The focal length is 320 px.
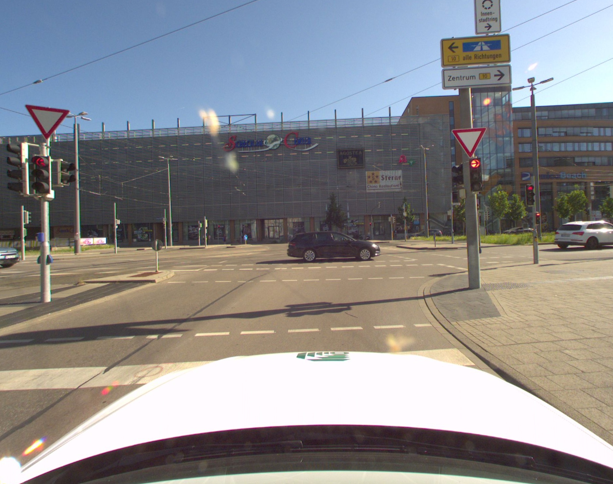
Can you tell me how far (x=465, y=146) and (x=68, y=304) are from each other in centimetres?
972

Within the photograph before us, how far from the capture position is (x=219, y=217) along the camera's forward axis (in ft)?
212

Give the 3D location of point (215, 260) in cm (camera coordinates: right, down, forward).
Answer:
(-498, 97, 1802)

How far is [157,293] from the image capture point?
8167mm

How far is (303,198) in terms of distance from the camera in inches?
2472

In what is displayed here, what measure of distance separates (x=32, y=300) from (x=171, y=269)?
5978 mm

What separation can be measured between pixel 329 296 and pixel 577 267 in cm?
887

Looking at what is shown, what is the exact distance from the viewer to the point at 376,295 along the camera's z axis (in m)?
7.63

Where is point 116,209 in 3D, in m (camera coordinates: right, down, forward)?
(-38.31, -6.58, 66.18)

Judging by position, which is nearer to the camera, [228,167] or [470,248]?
[470,248]

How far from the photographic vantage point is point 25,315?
6170mm

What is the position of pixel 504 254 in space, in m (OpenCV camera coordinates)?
(10.46, 0.65, 16.53)

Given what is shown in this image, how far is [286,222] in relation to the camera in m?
63.8

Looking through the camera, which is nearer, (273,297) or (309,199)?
(273,297)

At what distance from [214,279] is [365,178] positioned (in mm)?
54812

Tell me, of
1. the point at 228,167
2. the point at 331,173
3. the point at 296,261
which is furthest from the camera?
the point at 228,167

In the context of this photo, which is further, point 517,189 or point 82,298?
point 517,189

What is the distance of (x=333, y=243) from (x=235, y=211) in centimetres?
5144

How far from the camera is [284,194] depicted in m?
63.2

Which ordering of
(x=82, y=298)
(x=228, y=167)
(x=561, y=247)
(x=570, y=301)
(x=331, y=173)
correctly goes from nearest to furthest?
(x=570, y=301) → (x=82, y=298) → (x=561, y=247) → (x=331, y=173) → (x=228, y=167)

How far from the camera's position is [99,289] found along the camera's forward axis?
28.8ft

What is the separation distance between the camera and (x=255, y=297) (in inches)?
301

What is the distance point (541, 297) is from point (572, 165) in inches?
3092
